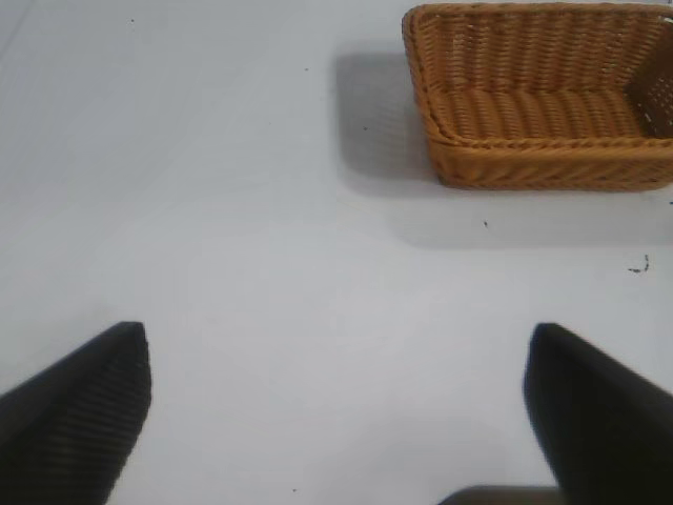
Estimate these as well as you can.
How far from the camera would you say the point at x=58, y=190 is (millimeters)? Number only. 409
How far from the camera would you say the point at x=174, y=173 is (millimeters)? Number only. 427
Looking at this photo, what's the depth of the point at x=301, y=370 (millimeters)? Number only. 341
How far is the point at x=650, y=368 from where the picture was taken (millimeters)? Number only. 359
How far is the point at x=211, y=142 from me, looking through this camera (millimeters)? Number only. 449
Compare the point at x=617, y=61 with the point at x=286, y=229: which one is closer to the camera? point at x=286, y=229
